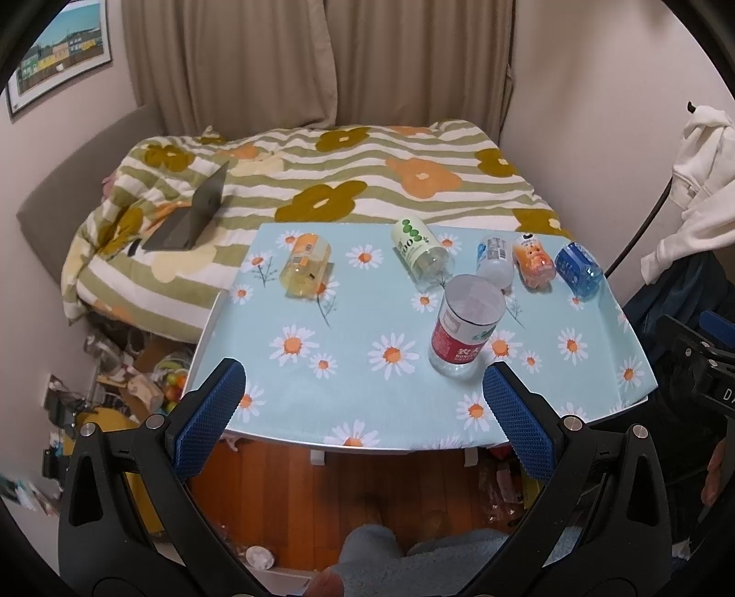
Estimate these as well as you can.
The spot at pixel [302, 65] is more remote from the camera than the spot at pixel [187, 250] by 36.7 cm.
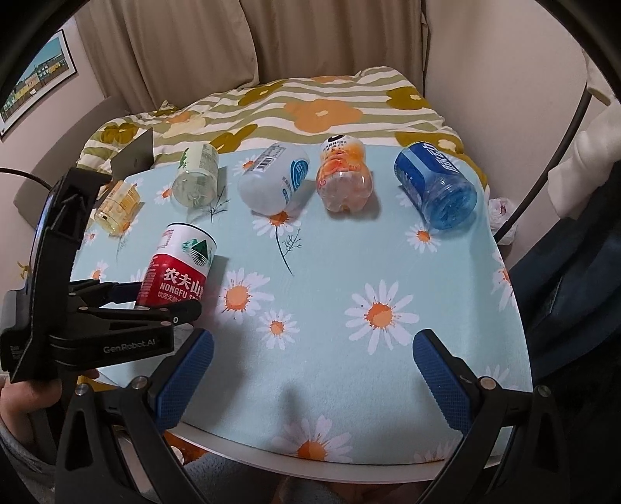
The spot at pixel [322, 238] is more remote from the camera than the spot at pixel [341, 457] by 11.2 cm.
